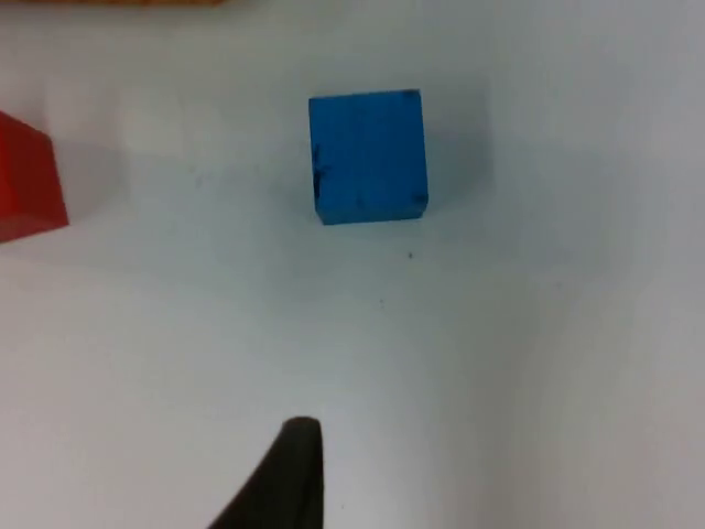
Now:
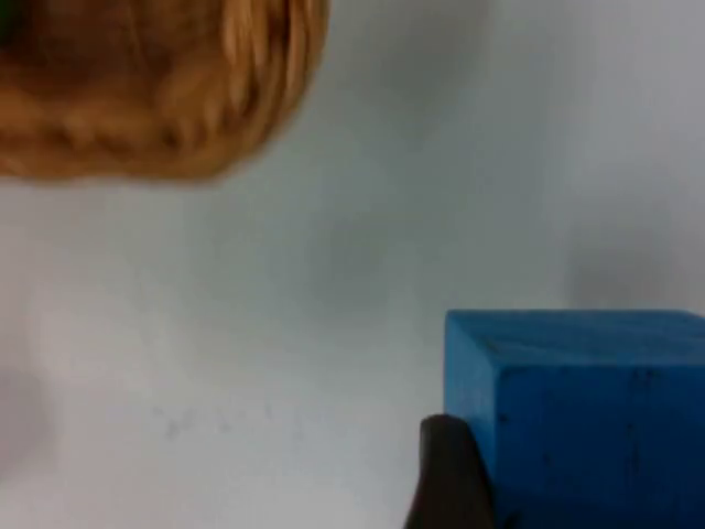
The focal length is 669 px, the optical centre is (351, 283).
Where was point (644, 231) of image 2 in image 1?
[490, 55]
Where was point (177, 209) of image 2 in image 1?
[205, 48]
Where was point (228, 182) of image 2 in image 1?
[235, 30]
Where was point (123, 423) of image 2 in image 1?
[173, 182]
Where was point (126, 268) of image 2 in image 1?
[174, 85]
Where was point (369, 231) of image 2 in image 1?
[321, 59]
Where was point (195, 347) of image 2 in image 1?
[216, 134]
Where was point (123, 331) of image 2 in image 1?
[173, 124]
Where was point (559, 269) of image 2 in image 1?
[438, 80]
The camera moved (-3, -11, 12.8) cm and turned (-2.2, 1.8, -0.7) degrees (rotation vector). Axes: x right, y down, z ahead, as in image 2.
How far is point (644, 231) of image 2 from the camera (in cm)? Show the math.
Same point in image 1: (490, 55)
Lens distortion: small
Corrected for the turn = (490, 55) rotated by (2.2, -1.8, 0.7) degrees = (473, 29)
Parallax in y = 29 - 231 = -202 px
Pixels from centre = 29 - 283 = -254 px
Depth = (focal length × move down - pixels from centre × move ahead) / parallax = (669 × (-11) - (-254) × 12.8) / (-202) = (-7359 - (-3251.2)) / (-202) = -4107.8 / (-202) = 20.3 cm
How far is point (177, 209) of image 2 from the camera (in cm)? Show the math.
Same point in image 1: (205, 48)
Lens distortion: small
Corrected for the turn = (205, 48) rotated by (2.2, -1.8, 0.7) degrees = (184, 15)
Parallax in y = 15 - 209 = -194 px
Pixels from centre = 15 - 283 = -268 px
Depth = (focal length × move down - pixels from centre × move ahead) / parallax = (669 × (-11) - (-268) × 12.8) / (-194) = (-7359 - (-3430.4)) / (-194) = -3928.6 / (-194) = 20.3 cm
